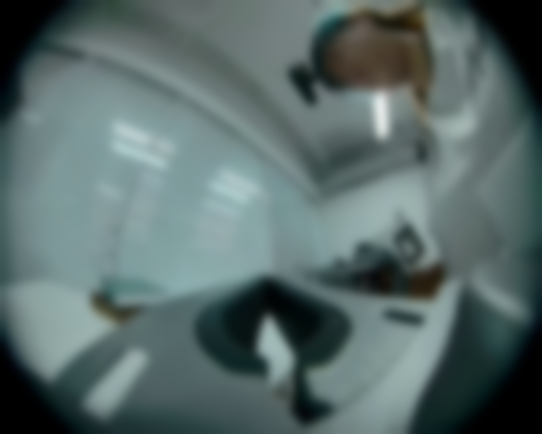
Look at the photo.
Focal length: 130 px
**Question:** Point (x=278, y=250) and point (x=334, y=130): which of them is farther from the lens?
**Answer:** point (x=334, y=130)

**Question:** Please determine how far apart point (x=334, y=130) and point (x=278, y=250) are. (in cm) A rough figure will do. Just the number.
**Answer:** 247

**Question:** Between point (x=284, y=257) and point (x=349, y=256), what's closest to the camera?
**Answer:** point (x=284, y=257)

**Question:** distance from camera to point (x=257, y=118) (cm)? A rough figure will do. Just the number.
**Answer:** 166

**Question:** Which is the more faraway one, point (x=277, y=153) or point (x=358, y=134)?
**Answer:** point (x=358, y=134)

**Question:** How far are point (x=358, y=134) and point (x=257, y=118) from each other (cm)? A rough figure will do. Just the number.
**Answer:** 223

